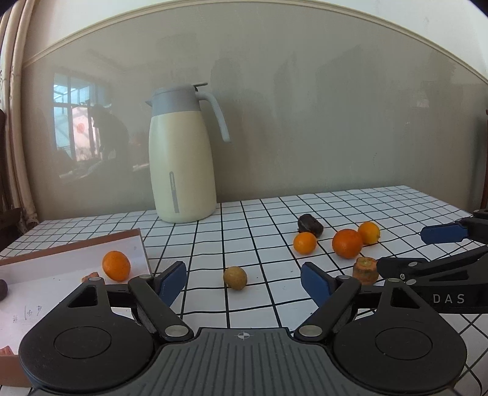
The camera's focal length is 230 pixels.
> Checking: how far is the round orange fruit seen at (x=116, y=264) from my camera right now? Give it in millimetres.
245mm
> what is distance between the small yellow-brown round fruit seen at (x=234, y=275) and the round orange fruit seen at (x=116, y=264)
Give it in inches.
5.8in
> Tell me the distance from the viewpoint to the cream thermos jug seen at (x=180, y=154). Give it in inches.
15.7in
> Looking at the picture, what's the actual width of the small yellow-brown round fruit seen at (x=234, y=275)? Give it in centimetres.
2.6cm
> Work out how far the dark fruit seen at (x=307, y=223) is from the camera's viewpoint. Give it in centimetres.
33.9cm
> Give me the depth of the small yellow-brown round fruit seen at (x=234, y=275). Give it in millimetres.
239mm
